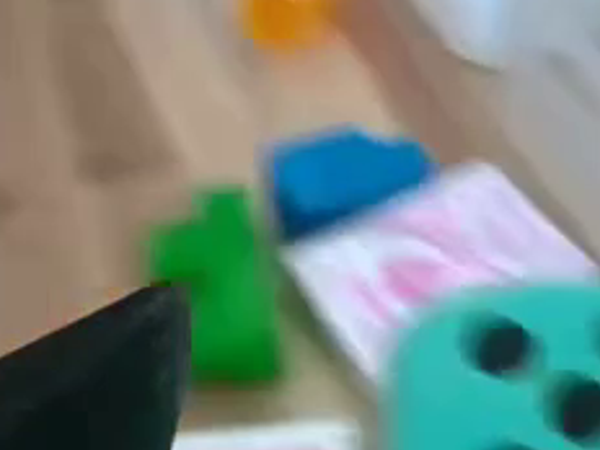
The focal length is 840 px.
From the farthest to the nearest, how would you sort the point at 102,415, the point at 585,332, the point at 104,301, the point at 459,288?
the point at 104,301 → the point at 459,288 → the point at 585,332 → the point at 102,415

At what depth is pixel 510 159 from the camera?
0.350 m

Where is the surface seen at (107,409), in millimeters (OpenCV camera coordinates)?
(-19, 18, 89)

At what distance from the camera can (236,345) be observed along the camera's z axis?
0.263m

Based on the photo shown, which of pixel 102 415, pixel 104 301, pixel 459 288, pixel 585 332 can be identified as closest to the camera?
pixel 102 415

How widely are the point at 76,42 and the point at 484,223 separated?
0.713 feet

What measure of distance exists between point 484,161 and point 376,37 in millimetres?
97

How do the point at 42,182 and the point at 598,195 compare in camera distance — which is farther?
the point at 42,182

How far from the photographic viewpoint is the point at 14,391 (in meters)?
0.079

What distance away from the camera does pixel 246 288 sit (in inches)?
10.67

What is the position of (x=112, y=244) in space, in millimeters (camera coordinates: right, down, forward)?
(-68, 7, 326)

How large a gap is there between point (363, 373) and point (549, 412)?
10.0cm

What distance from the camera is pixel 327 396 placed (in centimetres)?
28.0

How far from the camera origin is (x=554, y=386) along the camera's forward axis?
187mm

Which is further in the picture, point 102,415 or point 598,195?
point 598,195

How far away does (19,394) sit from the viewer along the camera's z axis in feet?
0.258

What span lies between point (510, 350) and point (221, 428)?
11.3cm

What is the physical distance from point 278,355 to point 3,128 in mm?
171

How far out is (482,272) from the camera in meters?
0.288

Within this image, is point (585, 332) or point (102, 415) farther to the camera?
point (585, 332)

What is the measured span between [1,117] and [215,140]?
9.1cm

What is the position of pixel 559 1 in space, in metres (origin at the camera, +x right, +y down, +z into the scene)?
(0.115, -0.099, 0.358)

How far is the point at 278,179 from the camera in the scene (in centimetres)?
30.6
